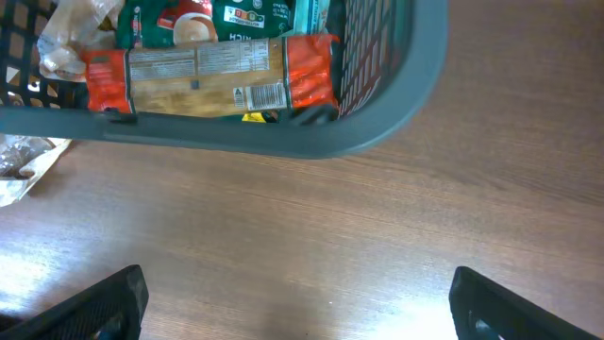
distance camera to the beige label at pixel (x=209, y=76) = 343 millimeters.
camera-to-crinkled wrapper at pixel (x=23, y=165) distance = 432 millimeters.
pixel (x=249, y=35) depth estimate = 357 millimeters.
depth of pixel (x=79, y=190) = 450 millimeters.
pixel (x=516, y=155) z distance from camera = 417 millimeters.
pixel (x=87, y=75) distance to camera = 344 millimeters.
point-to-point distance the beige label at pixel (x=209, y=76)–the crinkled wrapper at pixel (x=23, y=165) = 320 millimeters.
